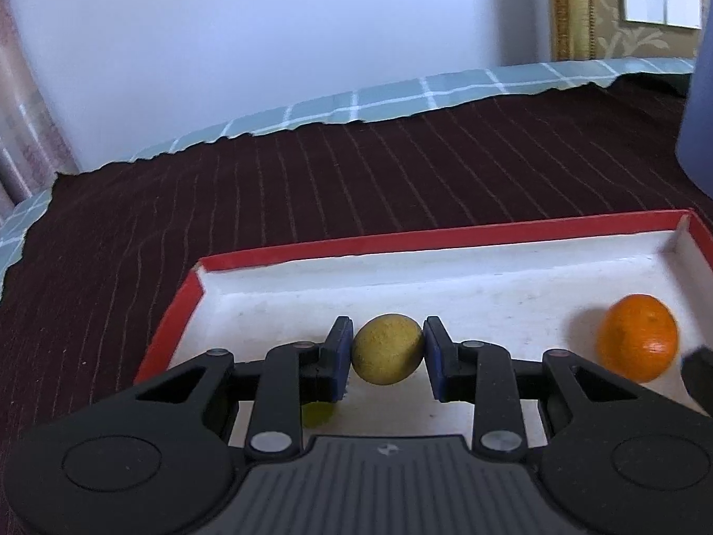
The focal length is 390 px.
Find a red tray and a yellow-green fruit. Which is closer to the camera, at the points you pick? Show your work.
Red tray: at (444, 242), depth ≈ 21.2 cm
Yellow-green fruit: at (388, 349), depth ≈ 12.6 cm
Compare the depths: 12.6 < 21.2
Closer to the camera: yellow-green fruit
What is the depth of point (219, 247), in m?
0.290
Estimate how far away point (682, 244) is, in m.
0.192
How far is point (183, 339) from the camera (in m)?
0.201
